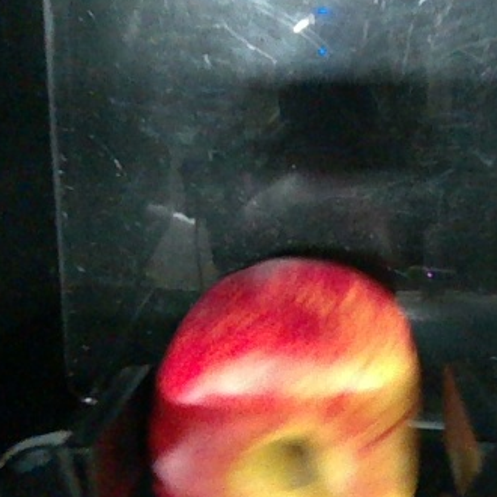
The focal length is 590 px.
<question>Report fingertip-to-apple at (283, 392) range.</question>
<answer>roughly 3.1 cm</answer>
